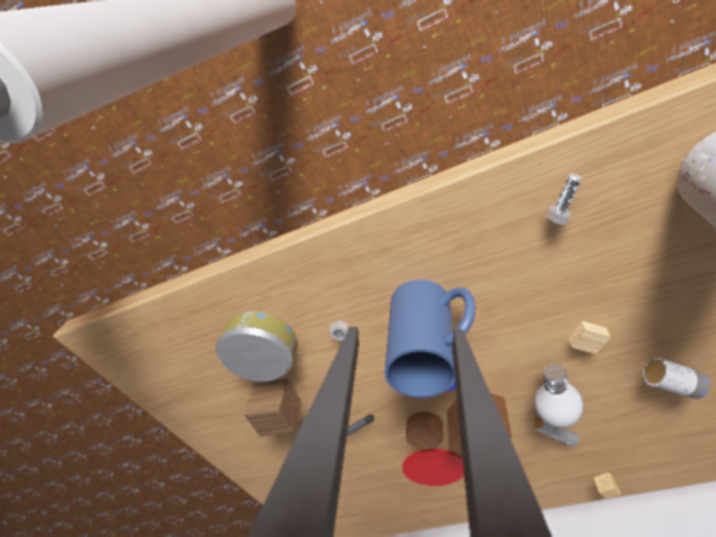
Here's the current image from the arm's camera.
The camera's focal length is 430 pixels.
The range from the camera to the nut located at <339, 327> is 48.0 centimeters.
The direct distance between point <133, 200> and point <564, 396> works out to 139.0 centimeters.
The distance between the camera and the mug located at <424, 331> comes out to 37.8 centimeters.
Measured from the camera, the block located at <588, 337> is 44.1 centimeters away.
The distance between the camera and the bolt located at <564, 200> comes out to 35.6 centimeters.
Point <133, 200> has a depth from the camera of 142.7 centimeters.
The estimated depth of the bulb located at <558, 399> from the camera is 46.3 centimeters.
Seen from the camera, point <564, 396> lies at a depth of 46.2 centimeters.
